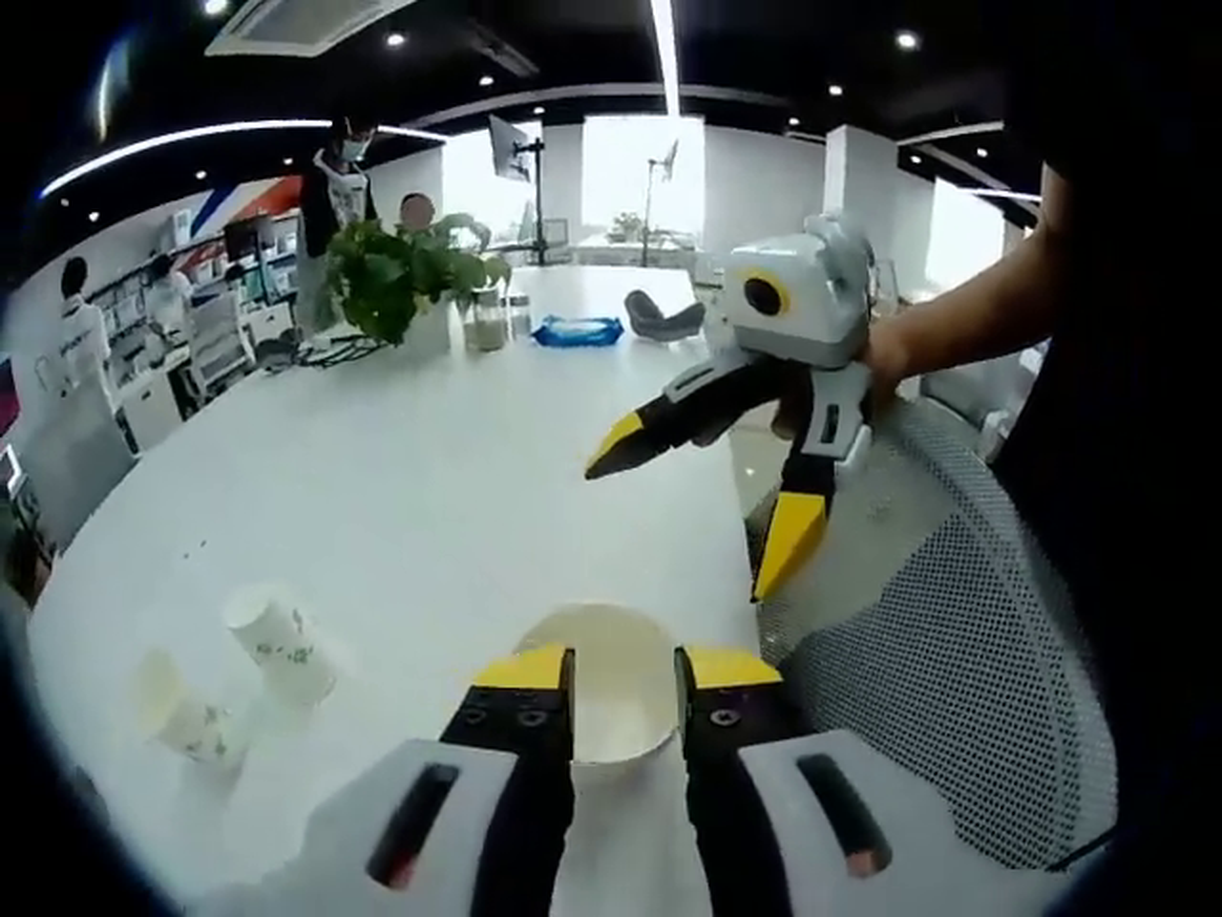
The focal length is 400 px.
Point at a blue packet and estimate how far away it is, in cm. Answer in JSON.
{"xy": [558, 333], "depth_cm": 76.2}
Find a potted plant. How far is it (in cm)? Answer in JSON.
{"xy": [384, 276], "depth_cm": 55.2}
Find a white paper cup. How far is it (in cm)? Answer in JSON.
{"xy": [625, 696], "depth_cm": 14.0}
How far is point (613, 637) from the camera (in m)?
0.159
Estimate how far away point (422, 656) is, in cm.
23.7
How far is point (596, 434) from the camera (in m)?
0.492
